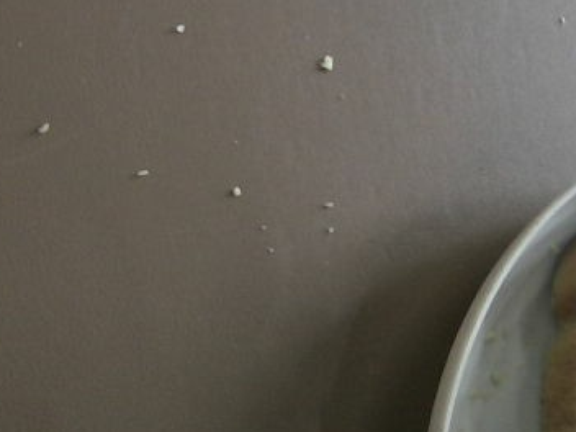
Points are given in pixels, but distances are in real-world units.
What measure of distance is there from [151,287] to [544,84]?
0.132 m

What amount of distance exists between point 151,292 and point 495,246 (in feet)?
0.318

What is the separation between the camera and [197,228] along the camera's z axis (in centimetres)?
18.9

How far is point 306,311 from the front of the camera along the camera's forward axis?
0.196m

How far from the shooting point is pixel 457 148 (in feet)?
0.705

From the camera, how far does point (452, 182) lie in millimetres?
213

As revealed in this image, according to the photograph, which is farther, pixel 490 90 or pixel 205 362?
pixel 490 90

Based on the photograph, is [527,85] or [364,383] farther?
[527,85]

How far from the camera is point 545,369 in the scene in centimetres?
20.6

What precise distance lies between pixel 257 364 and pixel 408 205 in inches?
2.31

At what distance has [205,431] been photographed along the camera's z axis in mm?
185

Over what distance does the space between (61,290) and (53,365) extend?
0.66 inches

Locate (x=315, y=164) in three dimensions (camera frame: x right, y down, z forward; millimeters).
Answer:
(7, -14, 201)

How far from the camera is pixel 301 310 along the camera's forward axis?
0.642 feet

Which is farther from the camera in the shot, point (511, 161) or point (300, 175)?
point (511, 161)

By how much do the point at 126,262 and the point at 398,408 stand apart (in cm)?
7.9

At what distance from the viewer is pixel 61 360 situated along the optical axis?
0.579 feet

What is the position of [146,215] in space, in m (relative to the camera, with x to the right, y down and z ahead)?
(-0.034, 0.000, 0.185)

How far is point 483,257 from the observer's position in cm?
21.4

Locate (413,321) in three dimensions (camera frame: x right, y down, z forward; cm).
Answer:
(3.3, 2.8, 20.5)

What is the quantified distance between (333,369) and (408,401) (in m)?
0.023
